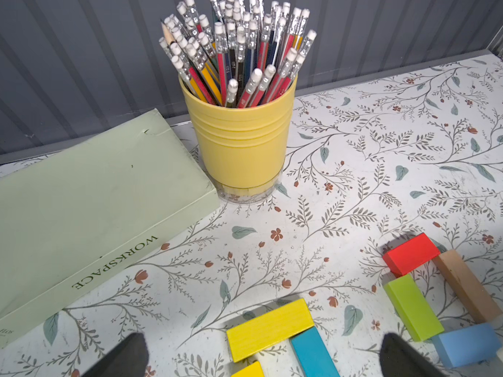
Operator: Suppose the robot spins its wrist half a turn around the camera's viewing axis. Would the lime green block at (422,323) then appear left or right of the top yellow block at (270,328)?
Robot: left
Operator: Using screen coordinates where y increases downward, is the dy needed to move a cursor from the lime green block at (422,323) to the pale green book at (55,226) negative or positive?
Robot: negative
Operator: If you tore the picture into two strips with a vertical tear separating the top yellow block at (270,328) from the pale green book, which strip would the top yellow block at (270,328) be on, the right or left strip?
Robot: right
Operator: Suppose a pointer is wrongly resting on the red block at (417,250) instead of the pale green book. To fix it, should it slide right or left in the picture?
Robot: left
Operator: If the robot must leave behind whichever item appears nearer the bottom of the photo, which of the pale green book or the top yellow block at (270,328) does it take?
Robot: the pale green book
